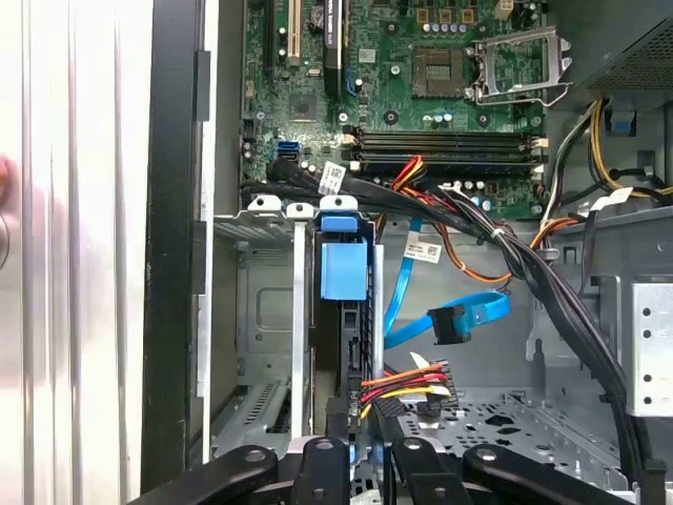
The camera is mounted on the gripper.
Operator: If I drew a straight line from the point at 558,40 to the grey perforated drive cage at 258,317, how long would it be?
Robot: 31.9 cm
Operator: Depth to the grey perforated drive cage at 258,317, please.
Robot: 34.5 cm
Operator: How much farther from the viewer is the point at 600,390 than the point at 148,291?
Robot: 9.8 cm
Operator: Checking: how far is the point at 76,287 from my camera right now?
Robot: 35.1 cm
Operator: For this image, is the camera closer to the point at 558,40 or not, when compared with the point at 181,69? Write 1 for yes and 0 for no.
Robot: 0
Operator: Report the depth value at the point at 229,482.
Robot: 9.2 cm
